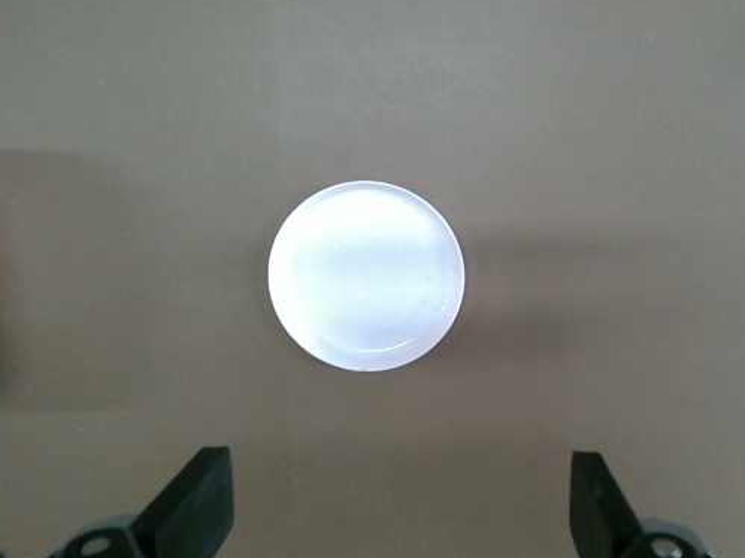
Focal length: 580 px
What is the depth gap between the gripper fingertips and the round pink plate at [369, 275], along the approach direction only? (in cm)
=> approx. 40.1 centimetres
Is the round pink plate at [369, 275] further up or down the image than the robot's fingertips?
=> up
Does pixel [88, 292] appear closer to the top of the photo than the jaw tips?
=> yes
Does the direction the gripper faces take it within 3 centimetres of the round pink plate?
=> no
